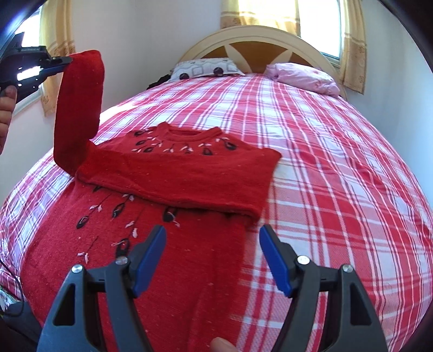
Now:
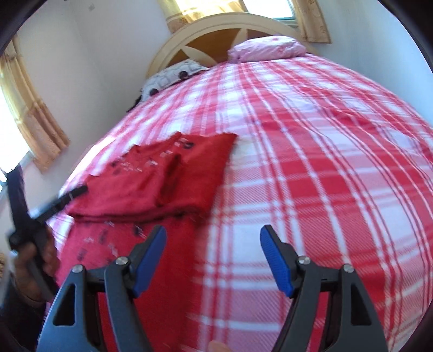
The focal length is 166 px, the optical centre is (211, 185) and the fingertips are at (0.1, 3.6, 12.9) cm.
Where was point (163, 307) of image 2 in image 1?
[205, 306]
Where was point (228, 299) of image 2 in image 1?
[271, 302]
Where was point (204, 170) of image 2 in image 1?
[258, 180]
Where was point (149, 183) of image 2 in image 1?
[189, 170]
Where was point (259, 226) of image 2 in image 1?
[299, 243]
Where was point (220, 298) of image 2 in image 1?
[264, 300]
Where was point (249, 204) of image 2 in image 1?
[291, 222]
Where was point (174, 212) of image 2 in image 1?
[224, 210]
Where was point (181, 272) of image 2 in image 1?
[229, 272]
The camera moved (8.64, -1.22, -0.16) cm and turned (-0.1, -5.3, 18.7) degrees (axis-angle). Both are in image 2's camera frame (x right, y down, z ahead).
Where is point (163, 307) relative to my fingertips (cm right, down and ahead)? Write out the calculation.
Match in image 1: (205, 306)
Lens distortion: too large to triangulate
Depth ≈ 12.1 cm
Right of the camera ≈ -4.6 cm
Down from the camera ≈ 11.6 cm
From the fingertips = (right, down, depth) − fingertips = (-4.6, 11.6, 12.1) − (0.1, 3.6, 12.9) = (-4.7, 8.0, -0.8) cm
Between the fingers? no
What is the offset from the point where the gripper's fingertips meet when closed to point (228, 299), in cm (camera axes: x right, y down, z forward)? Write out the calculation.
Match in image 1: (271, 302)
Lens distortion: too large to triangulate
Depth ≈ 11.6 cm
Right of the camera ≈ 1.5 cm
Down from the camera ≈ 9.8 cm
From the fingertips = (right, down, depth) − fingertips = (1.5, 9.8, 11.6) − (0.1, 3.6, 12.9) = (1.4, 6.2, -1.3) cm
Between the fingers? no
